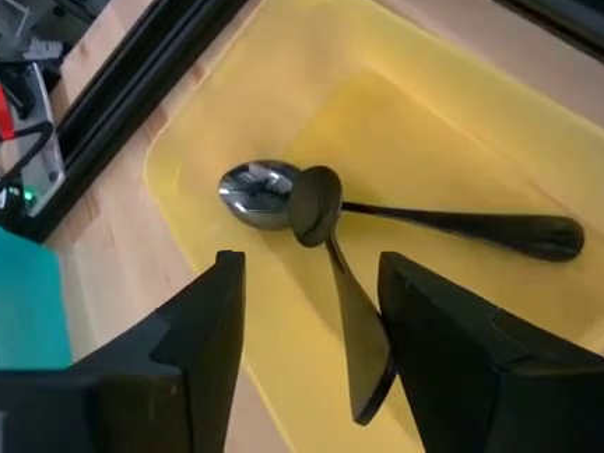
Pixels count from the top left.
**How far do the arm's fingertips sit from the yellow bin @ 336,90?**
It measures 0.17 metres.

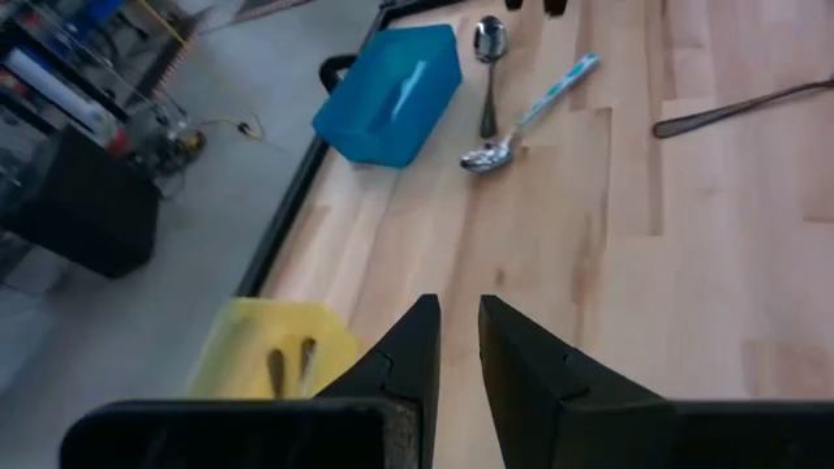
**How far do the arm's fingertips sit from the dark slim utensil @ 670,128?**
It measures 0.37 metres.

